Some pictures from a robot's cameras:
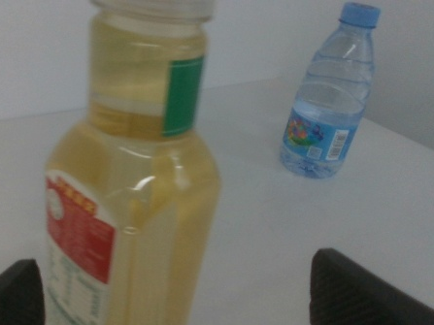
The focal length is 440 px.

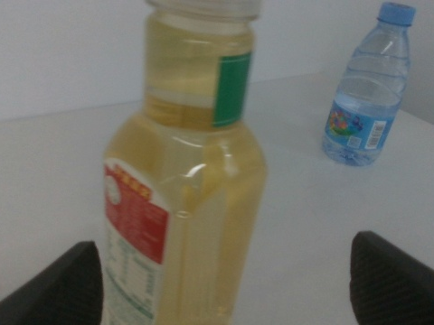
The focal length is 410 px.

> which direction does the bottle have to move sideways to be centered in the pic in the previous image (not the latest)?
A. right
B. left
B.
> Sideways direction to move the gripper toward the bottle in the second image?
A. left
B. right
B.
